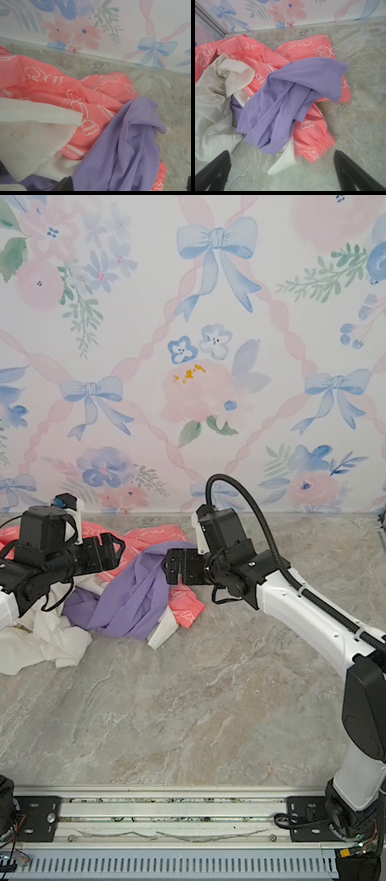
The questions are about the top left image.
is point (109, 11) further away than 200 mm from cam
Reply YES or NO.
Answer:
YES
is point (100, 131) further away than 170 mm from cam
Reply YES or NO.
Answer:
YES
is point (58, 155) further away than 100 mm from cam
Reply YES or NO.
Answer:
YES
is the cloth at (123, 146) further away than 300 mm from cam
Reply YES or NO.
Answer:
NO
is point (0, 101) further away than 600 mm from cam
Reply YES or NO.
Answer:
NO
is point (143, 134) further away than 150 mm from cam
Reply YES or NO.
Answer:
YES
